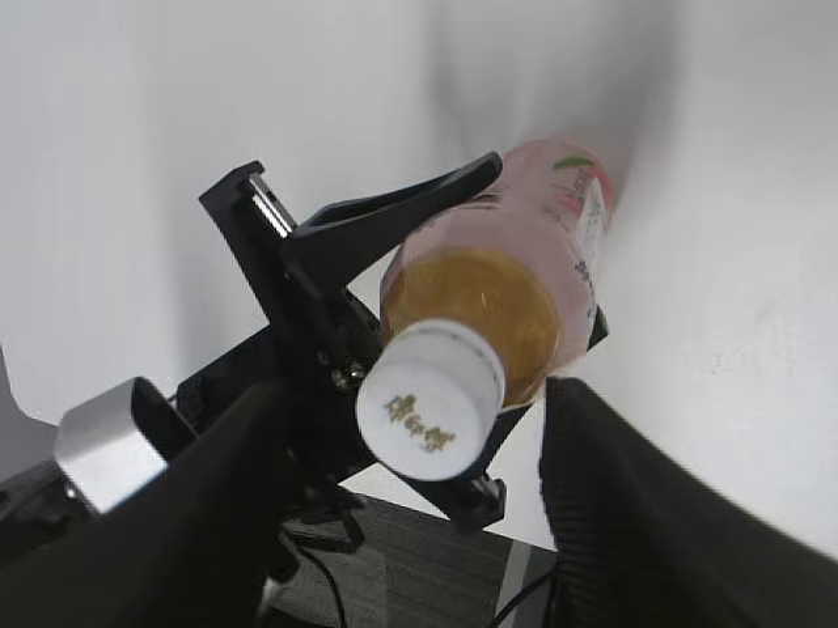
**How far ahead of the fingertips is the bottle, measured along the gripper's pointing direction? Report lengths in inches. Round it.**
1 inch

**Looking at the image, is the bottle situated on the gripper's left or right?**
right

**Guess how far the cap is from the lens. Report lengths in inches. Round it.**
4 inches

